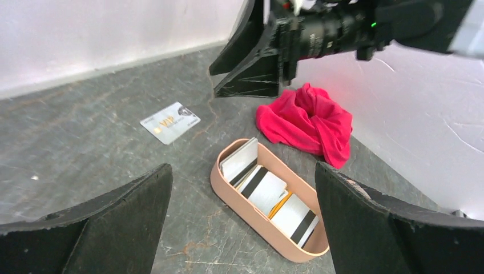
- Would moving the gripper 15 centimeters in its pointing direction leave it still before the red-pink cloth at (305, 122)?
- Yes
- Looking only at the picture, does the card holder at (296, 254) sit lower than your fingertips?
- Yes
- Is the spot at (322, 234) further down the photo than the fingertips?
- Yes
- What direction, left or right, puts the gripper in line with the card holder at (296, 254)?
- Right
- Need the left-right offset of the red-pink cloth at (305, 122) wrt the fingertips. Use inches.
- 4.5 inches right
